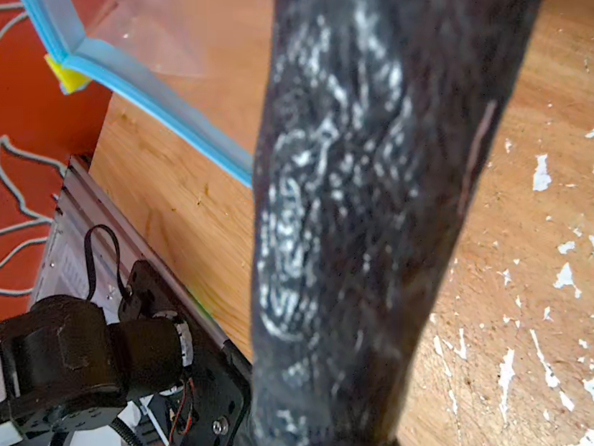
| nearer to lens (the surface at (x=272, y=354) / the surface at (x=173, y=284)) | The surface at (x=272, y=354) |
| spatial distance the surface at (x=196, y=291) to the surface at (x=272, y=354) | 40 centimeters |
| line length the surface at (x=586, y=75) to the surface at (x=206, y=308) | 35 centimeters |
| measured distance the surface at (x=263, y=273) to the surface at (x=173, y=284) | 44 centimeters |
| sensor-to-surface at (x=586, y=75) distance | 25 centimeters |
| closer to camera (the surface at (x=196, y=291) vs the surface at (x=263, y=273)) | The surface at (x=263, y=273) |
